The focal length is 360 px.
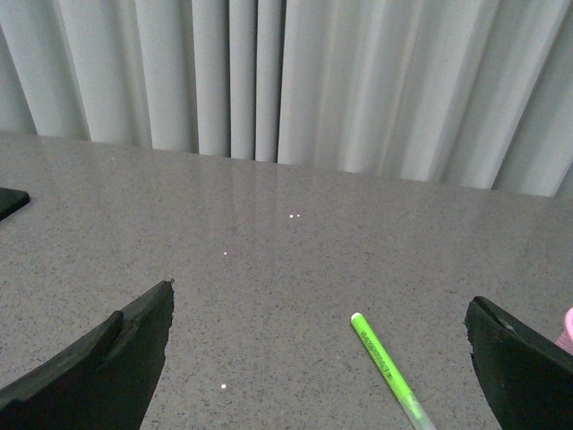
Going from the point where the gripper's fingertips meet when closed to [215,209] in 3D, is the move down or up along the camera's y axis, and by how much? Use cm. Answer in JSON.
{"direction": "up", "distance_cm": 3.9}

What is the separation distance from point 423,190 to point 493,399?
0.618m

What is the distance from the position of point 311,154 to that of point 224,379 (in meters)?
0.496

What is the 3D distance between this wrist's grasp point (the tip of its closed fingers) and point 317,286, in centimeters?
34.0

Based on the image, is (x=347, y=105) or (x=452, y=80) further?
(x=347, y=105)

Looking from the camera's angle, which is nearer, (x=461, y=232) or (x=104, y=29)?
(x=461, y=232)

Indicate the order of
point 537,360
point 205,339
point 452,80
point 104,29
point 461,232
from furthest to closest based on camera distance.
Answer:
point 104,29 → point 452,80 → point 461,232 → point 205,339 → point 537,360

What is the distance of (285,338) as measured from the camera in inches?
14.48

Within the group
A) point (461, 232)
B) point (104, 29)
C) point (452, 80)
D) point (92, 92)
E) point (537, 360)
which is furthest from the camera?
point (92, 92)

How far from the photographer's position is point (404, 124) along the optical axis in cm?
66.7

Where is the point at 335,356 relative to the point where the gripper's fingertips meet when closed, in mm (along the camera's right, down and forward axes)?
(40, 114, 251)

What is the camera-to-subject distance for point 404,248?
507 millimetres

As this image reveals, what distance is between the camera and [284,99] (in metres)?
0.651

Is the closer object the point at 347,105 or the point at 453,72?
the point at 453,72

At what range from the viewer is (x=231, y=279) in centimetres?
43.6

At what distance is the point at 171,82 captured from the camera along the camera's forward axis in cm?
67.7

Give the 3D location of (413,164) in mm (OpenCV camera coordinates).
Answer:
(247, -108, 693)

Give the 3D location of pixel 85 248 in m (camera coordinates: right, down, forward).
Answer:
(-0.267, 0.038, 0.472)

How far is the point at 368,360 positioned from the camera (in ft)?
1.148

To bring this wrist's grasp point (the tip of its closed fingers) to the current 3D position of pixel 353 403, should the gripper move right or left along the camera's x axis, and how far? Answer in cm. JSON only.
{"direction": "right", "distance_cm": 5.0}

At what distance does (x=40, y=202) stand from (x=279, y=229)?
0.382m

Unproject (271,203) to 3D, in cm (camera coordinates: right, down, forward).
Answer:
(-2.4, -2.7, 59.2)

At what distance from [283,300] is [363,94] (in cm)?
40.8

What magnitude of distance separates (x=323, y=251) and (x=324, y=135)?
0.293m

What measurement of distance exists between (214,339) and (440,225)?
392 millimetres

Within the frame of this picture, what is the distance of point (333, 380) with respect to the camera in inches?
13.02

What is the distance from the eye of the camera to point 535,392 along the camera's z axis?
7.5 cm
